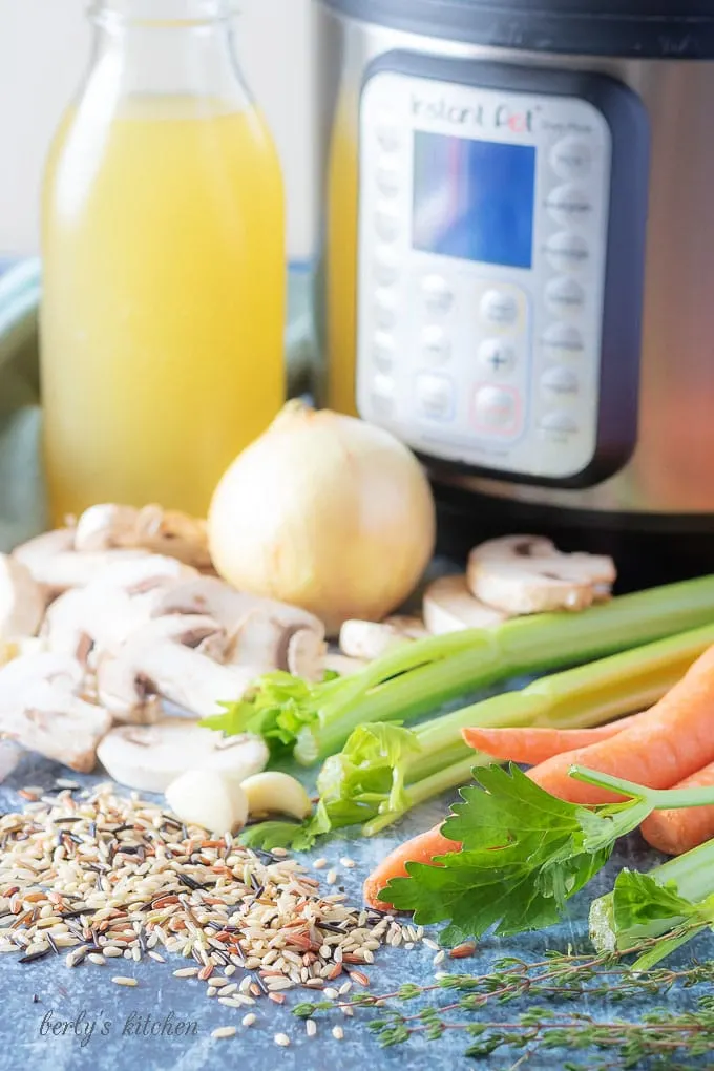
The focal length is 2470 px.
Input: Depth to the yellow onion, please. I need it in mm. Use a full sentence.
Output: The z-distance from the camera to the yellow onion is 889 mm.
Input: how far away is the surface at (59, 452) from the camera in this shot
I need it in mm. Tell me briefly.
Output: The scene depth at the surface at (59, 452) is 981 mm.
Input: Estimate the distance that separates the garlic clove at (208, 801) and the control panel at (482, 272). I need it in mm. Use a full sentence.
Output: Measured point to point, the garlic clove at (208, 801) and the control panel at (482, 272) are 223 mm apart.
Input: distance from camera to the control panel? I need it in mm. Use a full sentence.
Output: Measured from the camera, the control panel is 887 mm away.
Input: Is it the yellow liquid at (161, 301) or the carrot at (538, 740) that's closer to the camera? Use a full sentence.
Output: Looking at the yellow liquid at (161, 301) and the carrot at (538, 740), what sits nearer the lens is the carrot.
Input: Depth-wise, how much farther is the surface at (19, 491) than the surface at (504, 633)? I need it in mm. Use a full sentence.
Output: The front-to-back separation from the surface at (504, 633) back to the surface at (19, 491) is 132 mm.
Input: distance between the carrot at (538, 740) and the yellow liquid at (161, 301)? I need it in mm. Reply in plain English.
Output: Straight-line distance, the carrot at (538, 740) to the yellow liquid at (161, 301): 259 mm.
